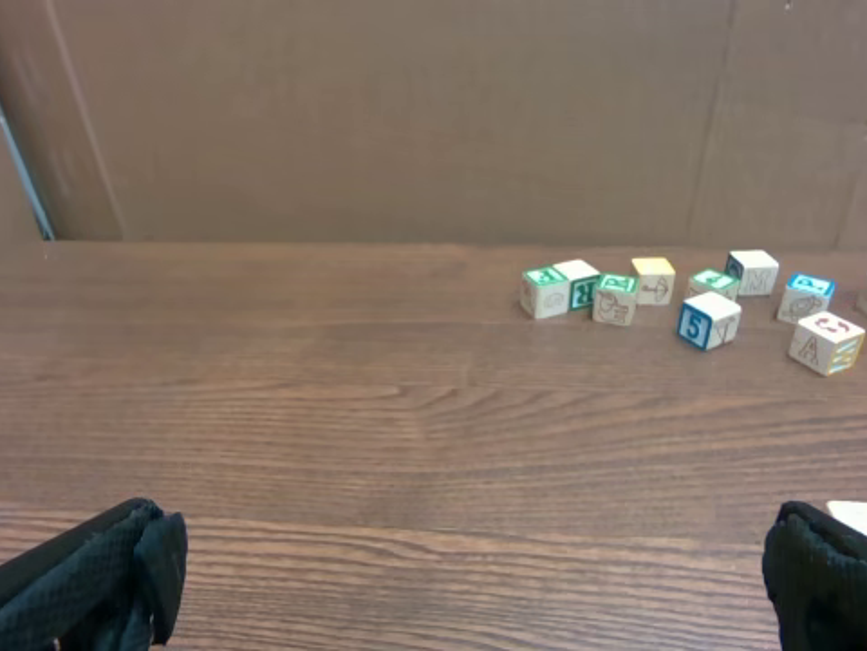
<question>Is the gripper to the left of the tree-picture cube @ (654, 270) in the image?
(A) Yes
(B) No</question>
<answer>(A)</answer>
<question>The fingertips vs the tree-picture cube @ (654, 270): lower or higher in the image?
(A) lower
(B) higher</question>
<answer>(A)</answer>
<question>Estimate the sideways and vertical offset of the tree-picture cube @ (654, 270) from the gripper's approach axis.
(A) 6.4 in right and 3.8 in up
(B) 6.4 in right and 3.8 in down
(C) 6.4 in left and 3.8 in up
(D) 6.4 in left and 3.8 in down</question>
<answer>(B)</answer>
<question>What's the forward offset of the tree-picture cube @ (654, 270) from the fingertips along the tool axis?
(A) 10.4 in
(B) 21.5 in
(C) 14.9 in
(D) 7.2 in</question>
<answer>(C)</answer>
